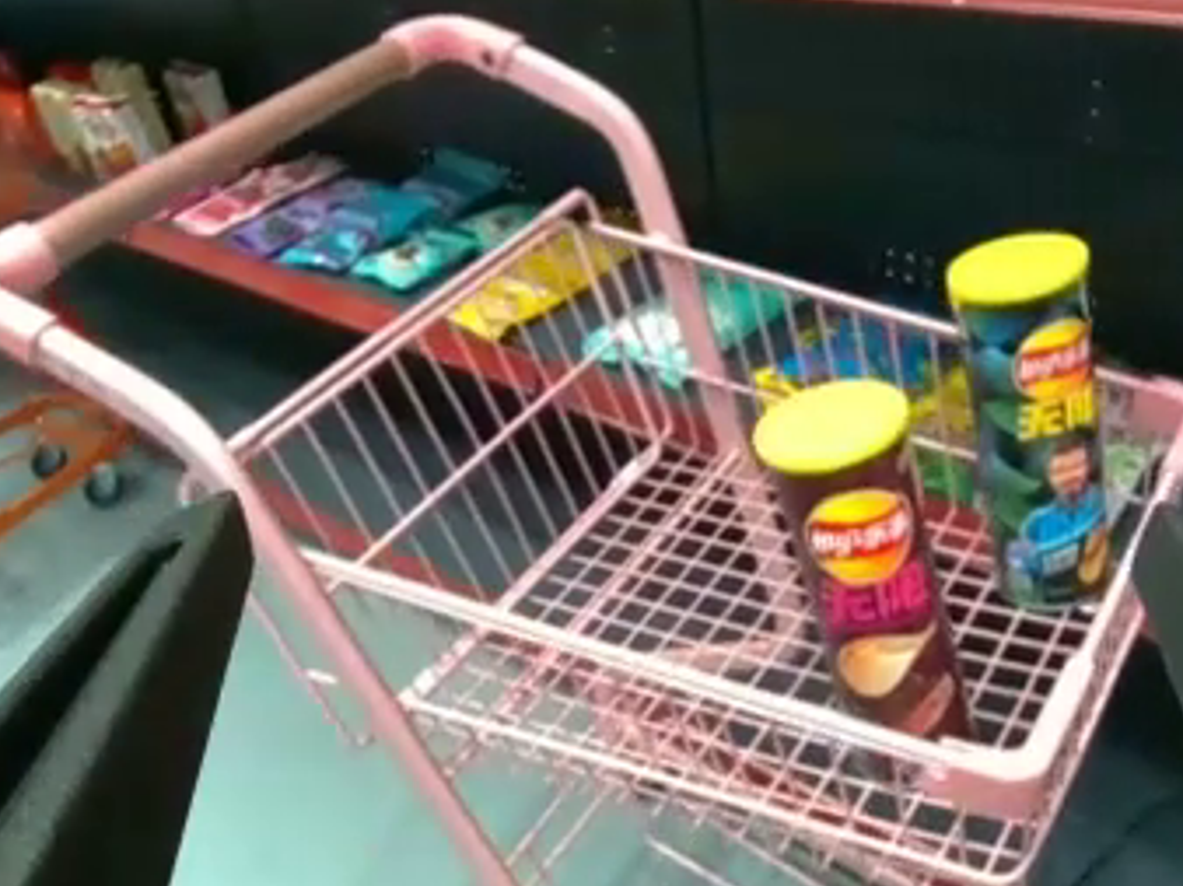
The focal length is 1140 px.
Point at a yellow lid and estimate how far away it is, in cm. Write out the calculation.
Position in the image: (831, 428)
Opposite edges: (754, 446), (907, 408)
Size in the image = sqrt((907 - 754)^2 + (446 - 408)^2) = 158 px
True size ≈ 6.8 cm
Distance from the camera = focal length * true size / size in the image = 1140 * 6.8 / 158 = 49.1 cm
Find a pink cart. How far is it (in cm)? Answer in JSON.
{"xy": [736, 852], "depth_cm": 124.5}
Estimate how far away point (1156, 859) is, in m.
1.095
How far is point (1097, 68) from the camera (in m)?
0.913
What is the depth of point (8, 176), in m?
1.828
